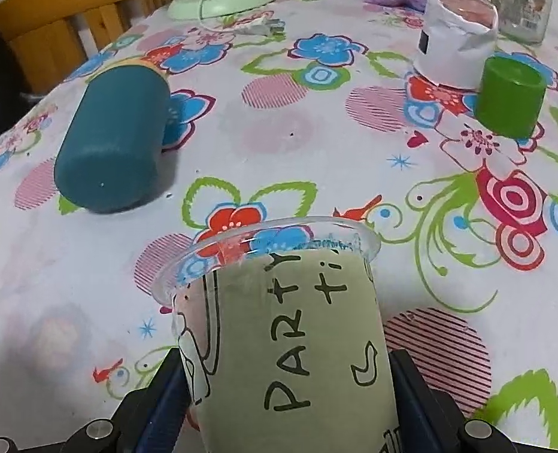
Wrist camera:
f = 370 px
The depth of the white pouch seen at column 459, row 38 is 232 mm.
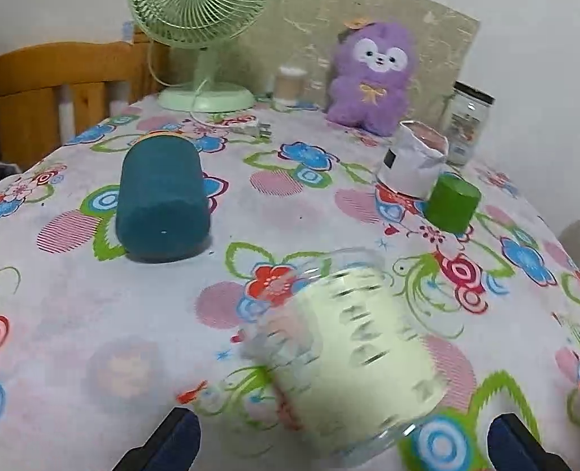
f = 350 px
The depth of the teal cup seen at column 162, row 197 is 203 mm.
